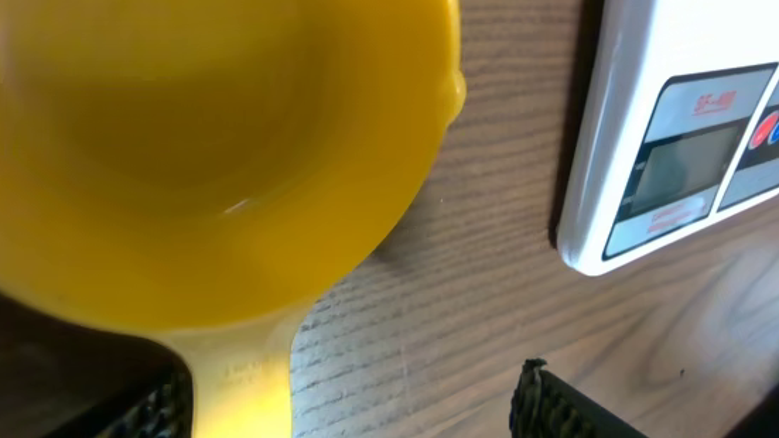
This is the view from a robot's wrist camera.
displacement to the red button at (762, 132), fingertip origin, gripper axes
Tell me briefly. 14.7 cm right, 3.3 cm up and 9.2 cm forward to reach the red button at (762, 132).
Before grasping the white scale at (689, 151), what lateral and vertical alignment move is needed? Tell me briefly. Move 10.2 cm right and 3.3 cm up.
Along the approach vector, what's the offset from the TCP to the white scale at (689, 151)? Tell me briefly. The white scale at (689, 151) is 6.5 cm ahead.
